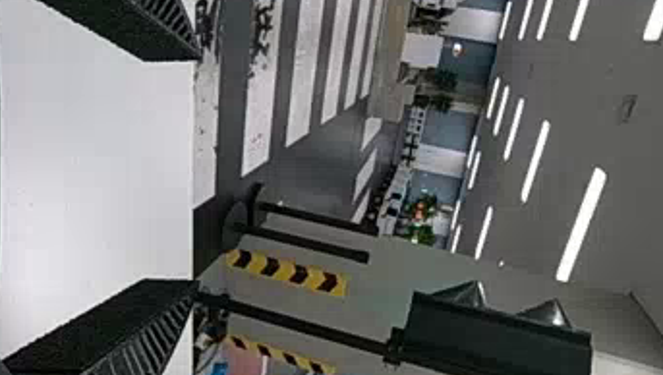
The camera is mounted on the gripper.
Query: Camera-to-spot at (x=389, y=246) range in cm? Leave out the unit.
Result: 312
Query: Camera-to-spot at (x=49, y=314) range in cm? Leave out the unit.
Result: 47
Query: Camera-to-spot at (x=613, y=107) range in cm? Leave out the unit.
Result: 376
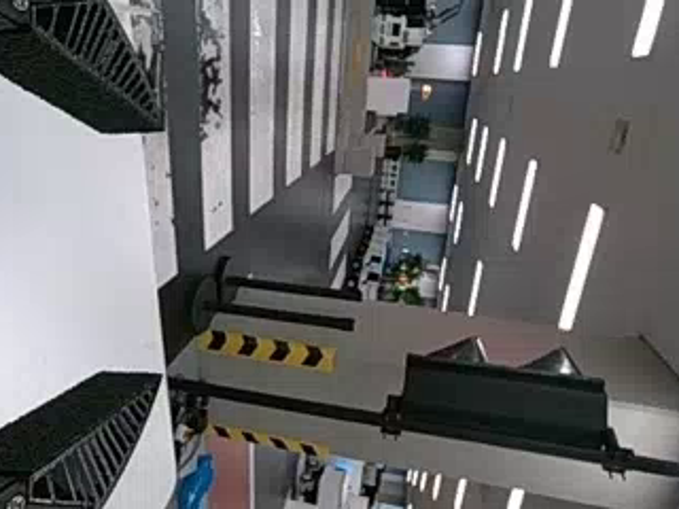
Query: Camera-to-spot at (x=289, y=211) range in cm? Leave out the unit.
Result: 436
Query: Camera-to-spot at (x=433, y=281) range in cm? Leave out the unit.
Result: 1488
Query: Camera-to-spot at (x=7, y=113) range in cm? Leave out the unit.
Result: 39
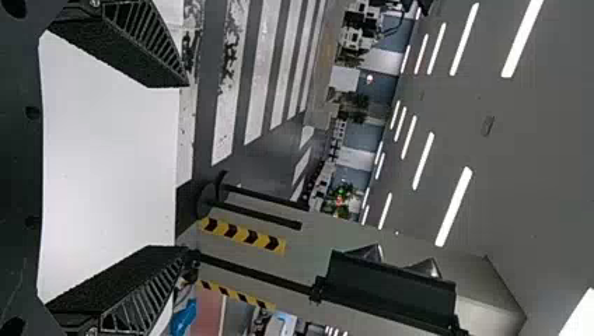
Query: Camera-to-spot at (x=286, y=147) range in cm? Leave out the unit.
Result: 555
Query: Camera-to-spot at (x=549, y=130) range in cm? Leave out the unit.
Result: 252
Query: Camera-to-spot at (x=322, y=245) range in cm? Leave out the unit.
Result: 269
